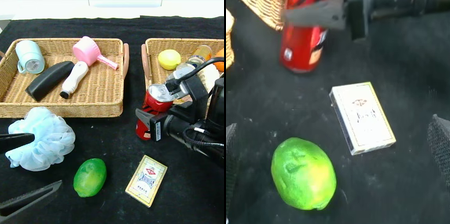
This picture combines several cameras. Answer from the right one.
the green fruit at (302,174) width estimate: 66mm
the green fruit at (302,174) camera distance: 249mm
